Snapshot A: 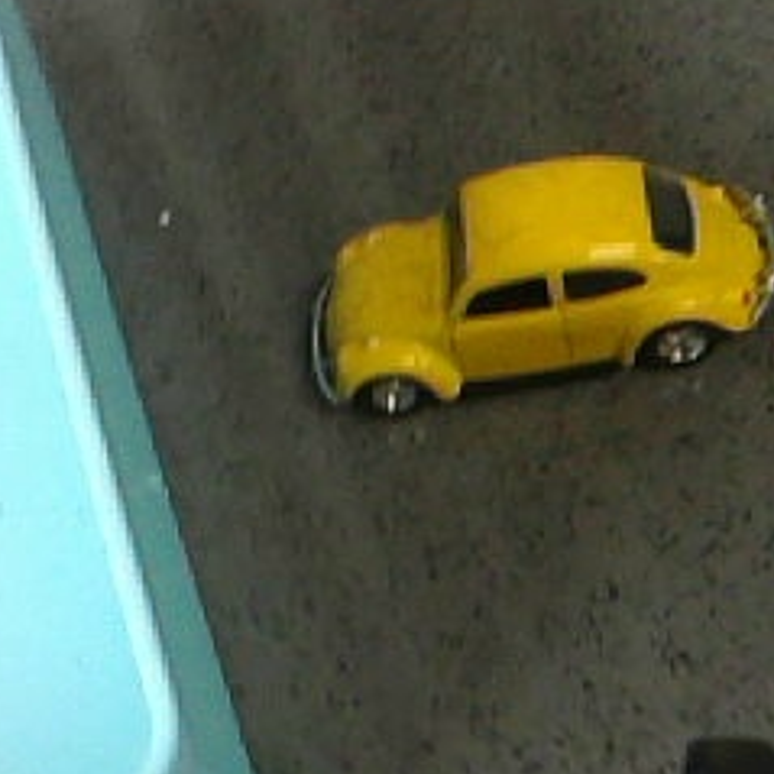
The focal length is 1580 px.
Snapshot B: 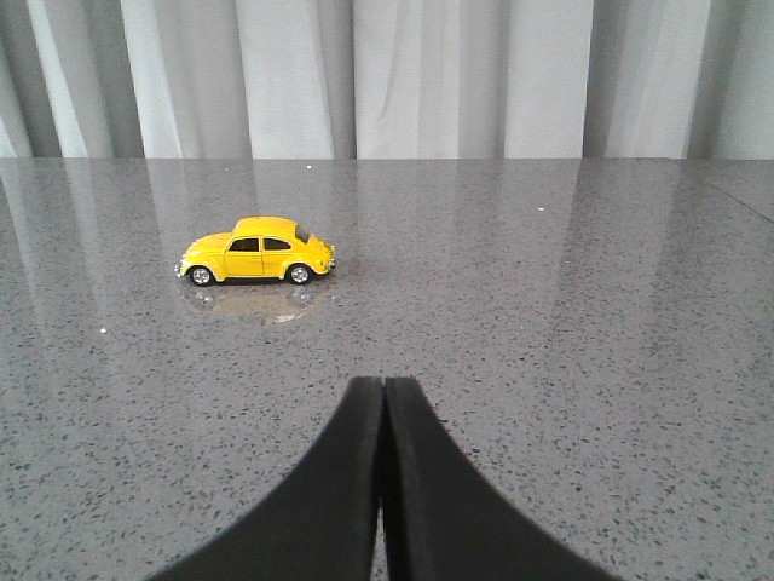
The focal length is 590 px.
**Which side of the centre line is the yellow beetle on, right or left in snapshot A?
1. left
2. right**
2

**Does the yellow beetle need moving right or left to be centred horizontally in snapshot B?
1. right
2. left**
1

